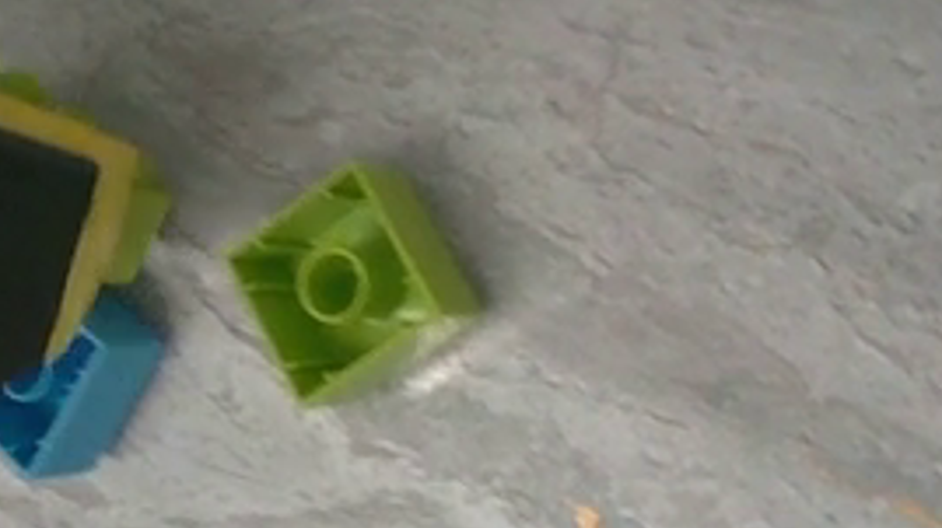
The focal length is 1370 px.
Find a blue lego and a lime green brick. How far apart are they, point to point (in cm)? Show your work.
Blue lego: pixel (61, 414), depth ≈ 25.8 cm
Lime green brick: pixel (355, 284), depth ≈ 24.5 cm
Gap across the image ≈ 6.1 cm
Depth gap = 25.8 - 24.5 = 1.3 cm
Distance = √(gap across the image² + depth gap²) = √(6.1² + 1.3²) = 6.2 cm
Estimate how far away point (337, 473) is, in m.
0.257
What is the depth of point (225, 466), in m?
0.268
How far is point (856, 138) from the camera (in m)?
0.221
